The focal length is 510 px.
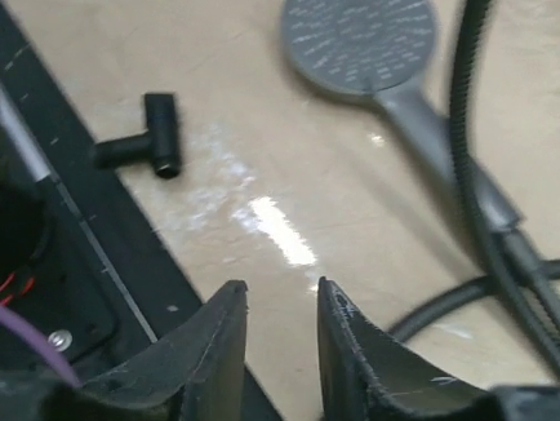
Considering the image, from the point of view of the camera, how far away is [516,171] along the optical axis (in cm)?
36.0

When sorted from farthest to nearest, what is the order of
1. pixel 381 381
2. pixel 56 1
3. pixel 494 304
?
pixel 56 1 > pixel 494 304 > pixel 381 381

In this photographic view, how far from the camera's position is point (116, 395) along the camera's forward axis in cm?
6.8

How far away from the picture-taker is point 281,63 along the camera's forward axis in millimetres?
406

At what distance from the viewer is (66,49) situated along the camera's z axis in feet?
1.377

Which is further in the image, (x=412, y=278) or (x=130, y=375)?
(x=412, y=278)

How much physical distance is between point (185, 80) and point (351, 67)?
0.130 metres

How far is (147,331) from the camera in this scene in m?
0.327

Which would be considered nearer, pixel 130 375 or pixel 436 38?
pixel 130 375

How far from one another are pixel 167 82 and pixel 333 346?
1.133 feet

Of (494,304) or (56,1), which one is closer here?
(494,304)

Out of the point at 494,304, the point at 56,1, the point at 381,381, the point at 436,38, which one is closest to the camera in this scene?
the point at 381,381

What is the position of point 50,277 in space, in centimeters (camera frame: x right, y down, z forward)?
(-15.0, 4.3, 33.0)

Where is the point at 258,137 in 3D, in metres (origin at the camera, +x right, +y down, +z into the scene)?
(-0.016, -0.054, 0.379)

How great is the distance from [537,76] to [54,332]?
393mm

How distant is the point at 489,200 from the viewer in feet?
1.049

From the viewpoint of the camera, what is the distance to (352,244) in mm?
343

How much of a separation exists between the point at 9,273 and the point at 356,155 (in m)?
0.245

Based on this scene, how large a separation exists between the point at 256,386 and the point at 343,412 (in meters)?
0.242

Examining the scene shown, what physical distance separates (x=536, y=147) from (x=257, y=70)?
217 mm

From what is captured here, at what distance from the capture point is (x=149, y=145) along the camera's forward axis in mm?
360

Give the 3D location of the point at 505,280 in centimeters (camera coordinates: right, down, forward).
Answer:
(13.9, 4.3, 31.0)

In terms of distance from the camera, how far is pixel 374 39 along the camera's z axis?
37.7 centimetres
